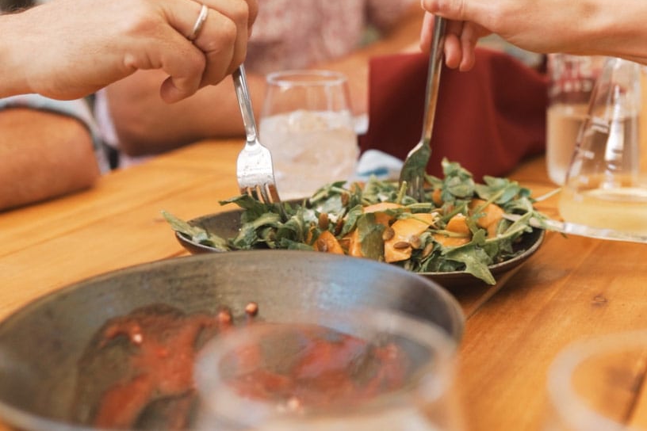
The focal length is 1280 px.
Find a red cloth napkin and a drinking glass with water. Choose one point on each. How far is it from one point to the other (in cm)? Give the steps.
Red cloth napkin: at (463, 111), depth ≈ 110.6 cm
Drinking glass with water: at (308, 130), depth ≈ 104.7 cm
Gap in the image plane ≈ 13.3 cm
Depth gap = 110.6 - 104.7 = 5.9 cm
Distance = √(gap in the image plane² + depth gap²) = √(13.3² + 5.9²) = 14.5 cm
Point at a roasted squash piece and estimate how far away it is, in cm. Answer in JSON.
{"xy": [405, 236], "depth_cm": 79.9}
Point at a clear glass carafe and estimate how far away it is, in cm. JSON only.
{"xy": [627, 158], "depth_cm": 93.9}
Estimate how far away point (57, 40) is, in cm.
93.9
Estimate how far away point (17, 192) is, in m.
1.053
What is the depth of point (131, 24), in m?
0.902
